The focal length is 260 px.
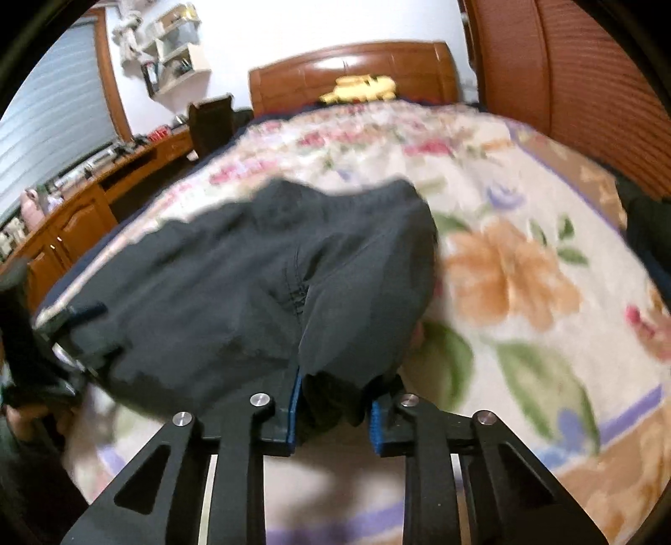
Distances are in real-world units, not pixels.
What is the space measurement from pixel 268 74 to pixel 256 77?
95 mm

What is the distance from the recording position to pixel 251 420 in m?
0.069

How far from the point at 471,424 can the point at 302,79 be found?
1.976 m

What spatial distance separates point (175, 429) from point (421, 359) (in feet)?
0.558

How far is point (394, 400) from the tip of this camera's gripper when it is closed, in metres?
0.050

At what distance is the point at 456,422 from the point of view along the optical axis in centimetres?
7.1

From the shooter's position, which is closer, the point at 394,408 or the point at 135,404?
the point at 394,408

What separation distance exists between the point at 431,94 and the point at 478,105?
13.95 inches

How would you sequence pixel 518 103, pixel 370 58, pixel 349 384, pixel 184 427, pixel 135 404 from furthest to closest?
pixel 370 58
pixel 518 103
pixel 135 404
pixel 349 384
pixel 184 427

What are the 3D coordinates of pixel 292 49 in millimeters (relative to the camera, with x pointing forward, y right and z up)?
(1340, -312, 1592)

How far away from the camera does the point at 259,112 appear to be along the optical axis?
1.608m

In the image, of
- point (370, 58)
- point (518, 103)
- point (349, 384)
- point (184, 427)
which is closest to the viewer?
point (184, 427)

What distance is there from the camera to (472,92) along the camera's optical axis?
1334 mm

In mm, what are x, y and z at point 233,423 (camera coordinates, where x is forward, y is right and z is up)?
(66, -30, -43)

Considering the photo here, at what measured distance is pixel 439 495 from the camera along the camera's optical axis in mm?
42

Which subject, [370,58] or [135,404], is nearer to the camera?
[135,404]

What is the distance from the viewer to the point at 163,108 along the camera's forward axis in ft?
5.039

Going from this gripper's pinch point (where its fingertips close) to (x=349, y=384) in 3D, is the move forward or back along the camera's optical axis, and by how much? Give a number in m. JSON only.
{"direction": "back", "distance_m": 0.036}

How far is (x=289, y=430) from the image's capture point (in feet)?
0.230

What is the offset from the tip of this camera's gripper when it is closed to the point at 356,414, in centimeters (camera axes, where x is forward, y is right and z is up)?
(-3.2, 0.7, -1.8)

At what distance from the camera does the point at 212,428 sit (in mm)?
68

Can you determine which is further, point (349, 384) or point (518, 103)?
point (518, 103)

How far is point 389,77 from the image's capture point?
4.418 ft

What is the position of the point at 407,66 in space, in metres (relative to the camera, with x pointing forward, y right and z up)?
(1.287, 0.454, 1.364)

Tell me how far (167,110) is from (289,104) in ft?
3.683

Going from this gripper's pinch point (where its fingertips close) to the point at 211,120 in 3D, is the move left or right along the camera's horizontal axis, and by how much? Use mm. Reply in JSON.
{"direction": "left", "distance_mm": 665}

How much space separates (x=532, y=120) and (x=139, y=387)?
1300 millimetres
